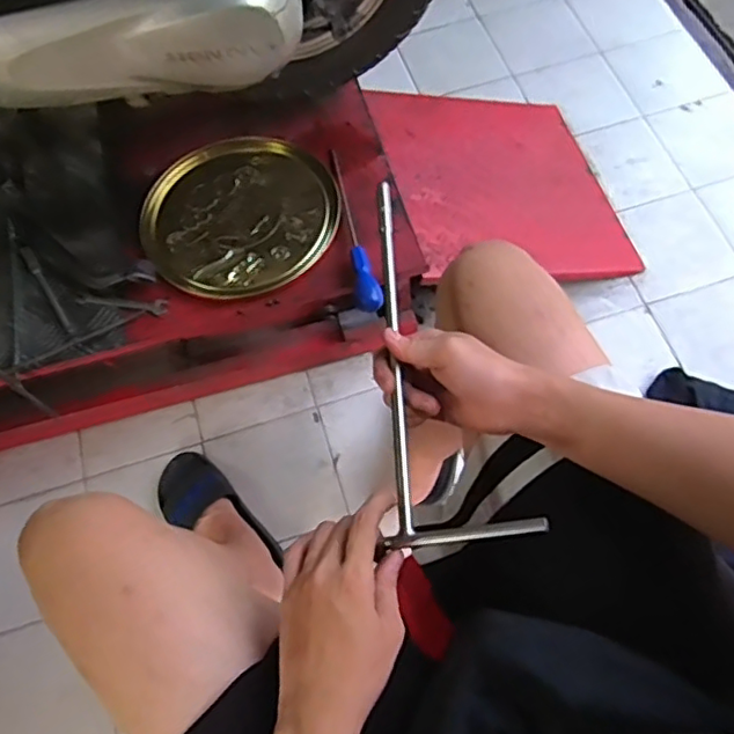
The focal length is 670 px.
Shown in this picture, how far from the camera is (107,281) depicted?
0.834 meters

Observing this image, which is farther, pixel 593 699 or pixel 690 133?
pixel 690 133

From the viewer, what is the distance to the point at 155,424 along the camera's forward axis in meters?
1.127

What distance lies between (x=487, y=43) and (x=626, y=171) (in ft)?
1.477

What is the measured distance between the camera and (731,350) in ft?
3.624

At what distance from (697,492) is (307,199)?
0.632 m

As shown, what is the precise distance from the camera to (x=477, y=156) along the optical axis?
1222mm

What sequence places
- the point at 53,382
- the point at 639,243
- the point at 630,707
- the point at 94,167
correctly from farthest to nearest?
the point at 639,243
the point at 53,382
the point at 94,167
the point at 630,707

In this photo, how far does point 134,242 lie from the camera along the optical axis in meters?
0.882

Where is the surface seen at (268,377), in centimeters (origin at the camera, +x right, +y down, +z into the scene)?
(-17.0, 1.9, 114.4)

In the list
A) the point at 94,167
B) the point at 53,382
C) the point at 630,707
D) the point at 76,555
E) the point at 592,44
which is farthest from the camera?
the point at 592,44

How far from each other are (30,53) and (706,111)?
124.3cm

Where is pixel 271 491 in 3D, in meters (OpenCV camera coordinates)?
(-0.154, 0.201, 1.080)

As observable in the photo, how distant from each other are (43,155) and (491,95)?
896 millimetres

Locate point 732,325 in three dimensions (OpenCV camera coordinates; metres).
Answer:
(0.613, -0.069, 1.122)

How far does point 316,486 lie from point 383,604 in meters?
0.626

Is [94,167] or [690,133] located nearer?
[94,167]

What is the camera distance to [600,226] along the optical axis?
123.9 centimetres

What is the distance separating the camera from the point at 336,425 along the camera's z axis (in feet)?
3.615

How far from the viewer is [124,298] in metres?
0.850

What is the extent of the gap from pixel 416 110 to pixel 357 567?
1001mm

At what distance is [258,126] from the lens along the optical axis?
38.93 inches

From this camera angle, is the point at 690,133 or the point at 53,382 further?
the point at 690,133
